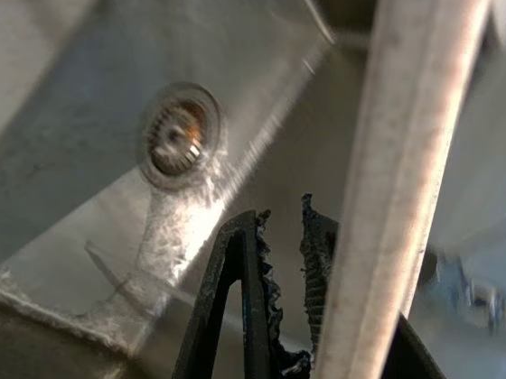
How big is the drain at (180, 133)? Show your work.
Physical size ≈ 11.6 cm
Endpoints: (167, 188), (193, 84)
Size in the image = √((193 − 167)² + (188 − 84)²) = 107 px
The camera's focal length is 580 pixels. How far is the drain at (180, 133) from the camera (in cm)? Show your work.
Distance = focal length × physical size ÷ size in the image = 580 × 11.6 ÷ 107 = 62.9 cm
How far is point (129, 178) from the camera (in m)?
0.613
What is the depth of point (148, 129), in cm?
60.8
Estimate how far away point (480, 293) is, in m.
0.612
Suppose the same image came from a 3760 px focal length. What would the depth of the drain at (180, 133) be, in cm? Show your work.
Distance = focal length × physical size ÷ size in the image = 3760 × 11.6 ÷ 107 = 407.6 cm
